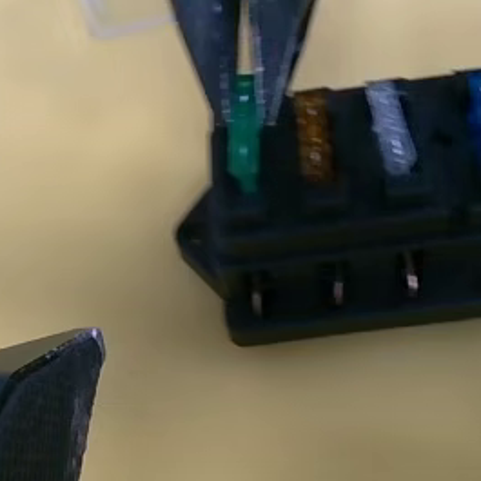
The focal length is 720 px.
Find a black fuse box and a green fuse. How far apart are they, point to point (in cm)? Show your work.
Black fuse box: pixel (469, 235), depth ≈ 13.9 cm
Green fuse: pixel (244, 115), depth ≈ 13.3 cm
Gap across the image ≈ 4.9 cm
Depth gap = 13.9 − 13.3 = 0.6 cm
Total distance = √(gap across the image² + depth gap²) = √(4.9² + 0.6²) = 4.9 cm
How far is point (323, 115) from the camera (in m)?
0.143
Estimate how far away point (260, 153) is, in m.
0.142
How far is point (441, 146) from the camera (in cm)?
14.2
